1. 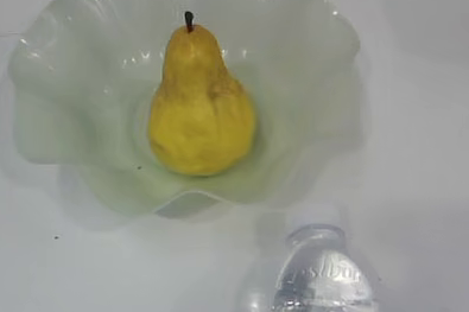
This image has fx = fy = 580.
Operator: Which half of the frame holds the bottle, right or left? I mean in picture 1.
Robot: right
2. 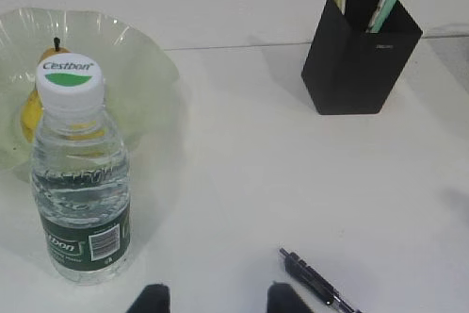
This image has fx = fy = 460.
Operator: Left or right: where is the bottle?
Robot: left
